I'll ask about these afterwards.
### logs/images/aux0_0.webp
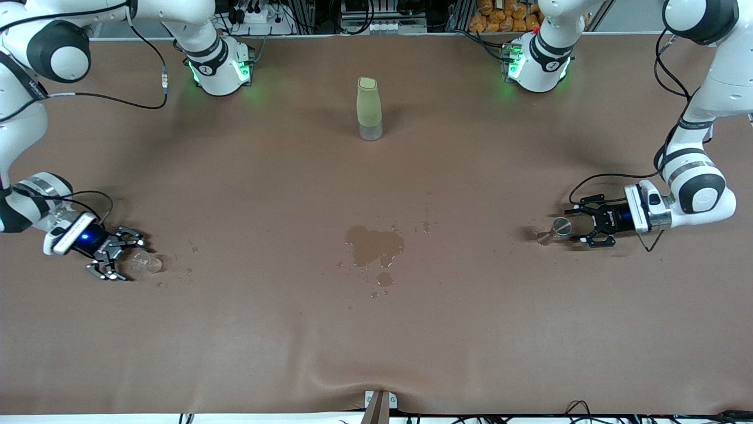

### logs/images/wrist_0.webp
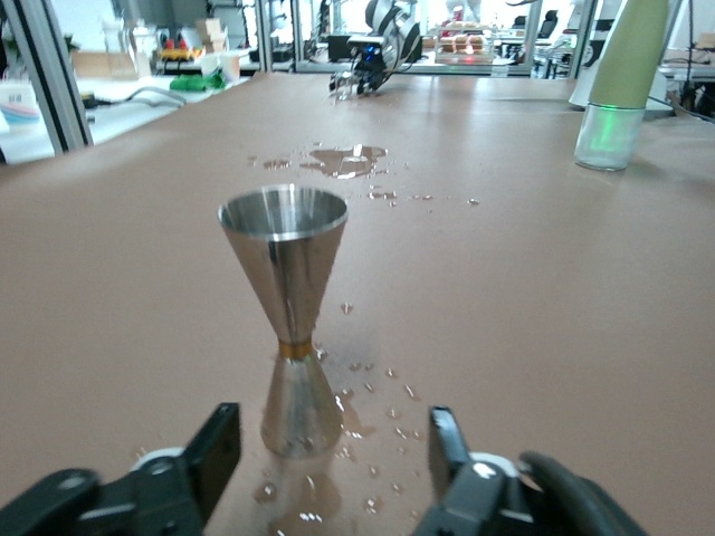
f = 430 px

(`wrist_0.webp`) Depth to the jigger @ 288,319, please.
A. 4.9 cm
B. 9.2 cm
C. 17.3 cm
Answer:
C. 17.3 cm
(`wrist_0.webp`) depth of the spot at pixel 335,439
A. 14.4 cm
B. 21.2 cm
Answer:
B. 21.2 cm
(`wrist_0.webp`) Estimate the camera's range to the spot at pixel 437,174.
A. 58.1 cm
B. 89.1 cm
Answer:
A. 58.1 cm
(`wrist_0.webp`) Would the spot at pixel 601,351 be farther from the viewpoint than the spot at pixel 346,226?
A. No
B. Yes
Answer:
A. No
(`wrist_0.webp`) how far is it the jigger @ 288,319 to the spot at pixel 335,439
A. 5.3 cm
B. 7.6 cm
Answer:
B. 7.6 cm
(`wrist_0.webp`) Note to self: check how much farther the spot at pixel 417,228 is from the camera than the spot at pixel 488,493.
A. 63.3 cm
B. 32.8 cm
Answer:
B. 32.8 cm
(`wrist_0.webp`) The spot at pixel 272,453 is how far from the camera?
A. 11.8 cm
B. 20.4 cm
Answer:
B. 20.4 cm
